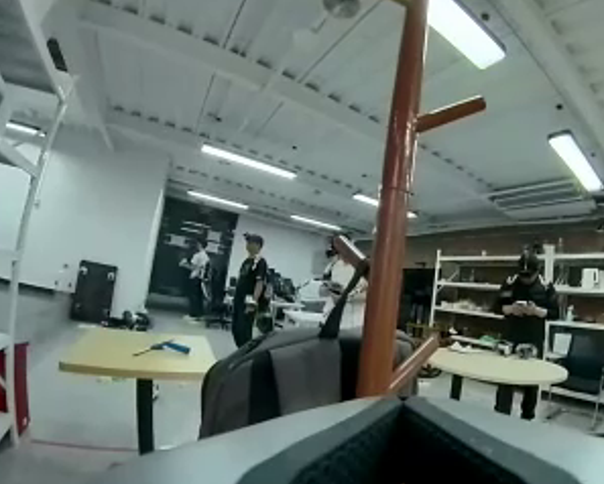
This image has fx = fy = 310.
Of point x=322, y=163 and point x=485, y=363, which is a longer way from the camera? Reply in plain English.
Between point x=322, y=163 and point x=485, y=363, the object deeper in the scene is point x=322, y=163.

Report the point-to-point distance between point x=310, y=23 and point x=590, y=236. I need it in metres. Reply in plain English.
Measured in 3D, the distance from point x=310, y=23 to point x=590, y=236 is 4.03 m.

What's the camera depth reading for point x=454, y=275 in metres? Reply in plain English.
Along the camera's viewing axis, point x=454, y=275 is 4.40 m out.

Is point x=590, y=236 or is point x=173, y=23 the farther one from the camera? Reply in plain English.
Comparing point x=173, y=23 and point x=590, y=236, the more distant object is point x=590, y=236.

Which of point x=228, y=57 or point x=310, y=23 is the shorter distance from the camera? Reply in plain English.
Weighing point x=228, y=57 against point x=310, y=23 for camera distance, the nearer is point x=310, y=23.

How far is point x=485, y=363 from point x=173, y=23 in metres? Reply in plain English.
The segment joining point x=485, y=363 and point x=173, y=23 has a length of 3.38 m.

